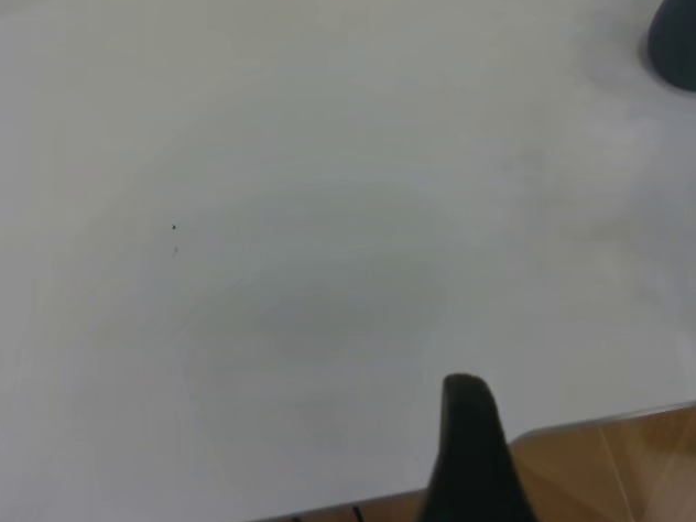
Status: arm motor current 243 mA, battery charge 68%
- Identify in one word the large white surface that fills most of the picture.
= table
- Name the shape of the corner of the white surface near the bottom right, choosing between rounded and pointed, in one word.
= rounded
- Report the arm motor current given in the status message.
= 243 mA
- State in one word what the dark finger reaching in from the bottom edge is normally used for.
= gripping
- Say which is more distant from the camera: pixel (x=522, y=213) or pixel (x=197, y=479).
= pixel (x=522, y=213)
